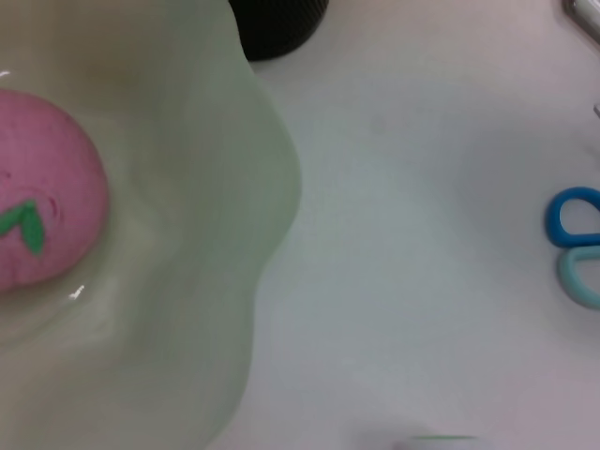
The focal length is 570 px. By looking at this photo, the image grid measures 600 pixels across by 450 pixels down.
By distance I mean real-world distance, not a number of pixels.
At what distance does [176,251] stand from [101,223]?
0.03 metres

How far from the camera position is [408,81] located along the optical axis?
0.863 feet

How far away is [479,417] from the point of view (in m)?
0.22

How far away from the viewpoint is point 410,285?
23.3 cm

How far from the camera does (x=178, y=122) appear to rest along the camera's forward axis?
210 millimetres

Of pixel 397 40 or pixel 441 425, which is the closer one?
pixel 441 425

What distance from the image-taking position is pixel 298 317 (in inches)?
8.77

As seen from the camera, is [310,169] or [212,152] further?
[310,169]

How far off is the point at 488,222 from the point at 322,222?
0.07 m

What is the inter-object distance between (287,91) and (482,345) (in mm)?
135

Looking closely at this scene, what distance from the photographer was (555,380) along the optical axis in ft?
0.75

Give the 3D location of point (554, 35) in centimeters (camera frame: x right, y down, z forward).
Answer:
(12.8, -9.4, 28.3)

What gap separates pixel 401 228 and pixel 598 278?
0.09m

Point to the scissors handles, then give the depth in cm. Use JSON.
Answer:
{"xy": [577, 244], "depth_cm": 24.3}

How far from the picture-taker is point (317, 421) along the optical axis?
8.34 inches

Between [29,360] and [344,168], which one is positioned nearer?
[29,360]

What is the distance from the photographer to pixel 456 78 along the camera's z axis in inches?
10.52

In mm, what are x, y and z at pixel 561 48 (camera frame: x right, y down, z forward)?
(130, -87, 281)
